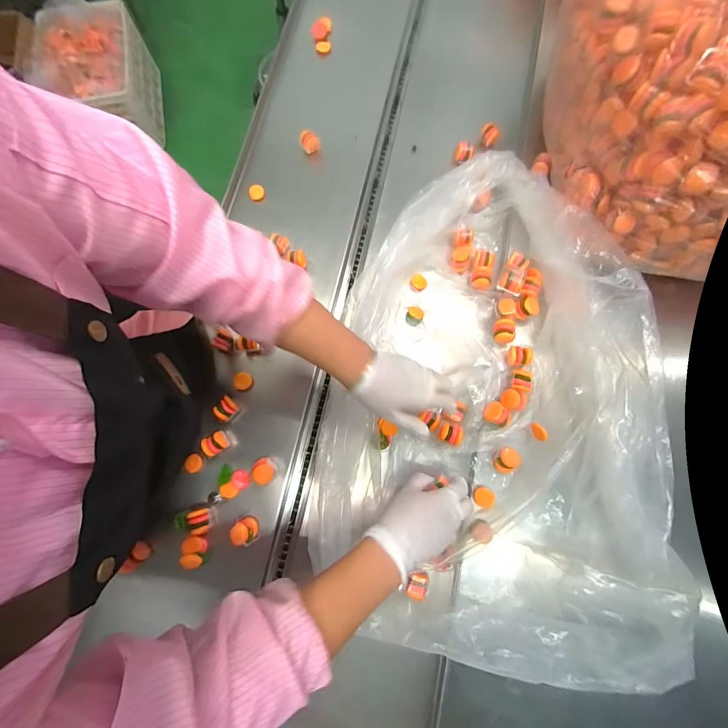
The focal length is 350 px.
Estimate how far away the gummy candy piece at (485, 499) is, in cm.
49.8
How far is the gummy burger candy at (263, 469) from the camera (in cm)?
51.9
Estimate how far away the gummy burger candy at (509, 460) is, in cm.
49.6
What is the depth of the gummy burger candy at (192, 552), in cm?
49.5
